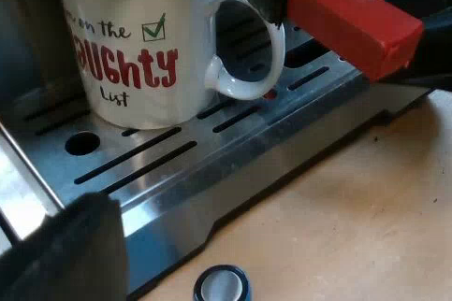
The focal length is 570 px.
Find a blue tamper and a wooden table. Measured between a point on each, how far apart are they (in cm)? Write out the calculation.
Blue tamper: pixel (222, 293), depth ≈ 24.5 cm
Wooden table: pixel (401, 185), depth ≈ 38.6 cm
Gap across the image ≈ 10.9 cm
Depth gap = 38.6 − 24.5 = 14.1 cm
Straight-line distance = √(gap across the image² + depth gap²) = √(10.9² + 14.1²) = 17.8 cm
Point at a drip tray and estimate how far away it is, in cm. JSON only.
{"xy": [260, 148], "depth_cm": 33.6}
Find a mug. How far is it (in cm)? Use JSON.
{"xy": [136, 44], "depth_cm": 29.4}
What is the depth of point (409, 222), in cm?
36.4
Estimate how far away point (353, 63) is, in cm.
18.7
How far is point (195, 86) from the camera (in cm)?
33.1
